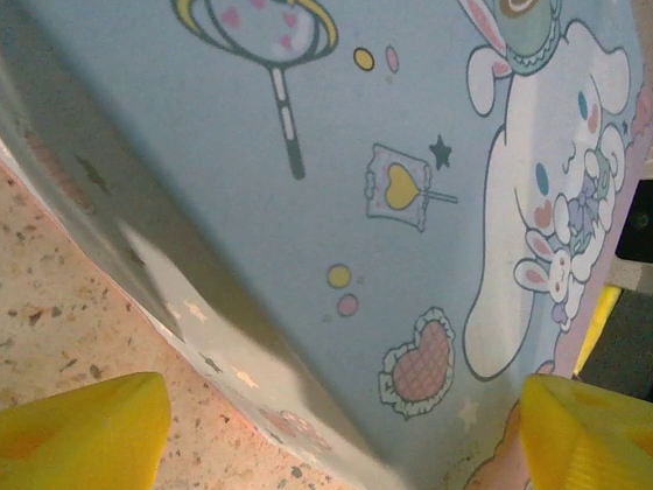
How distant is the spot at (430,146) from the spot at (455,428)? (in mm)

49 mm.

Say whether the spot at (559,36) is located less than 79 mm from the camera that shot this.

Nope.

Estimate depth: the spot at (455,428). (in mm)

80 mm.

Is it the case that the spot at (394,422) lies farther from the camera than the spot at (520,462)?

Nope.

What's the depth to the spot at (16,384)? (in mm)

100 mm.

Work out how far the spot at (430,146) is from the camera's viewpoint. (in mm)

75 mm.

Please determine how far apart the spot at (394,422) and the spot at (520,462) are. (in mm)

44 mm.

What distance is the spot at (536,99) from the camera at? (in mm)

102 mm.

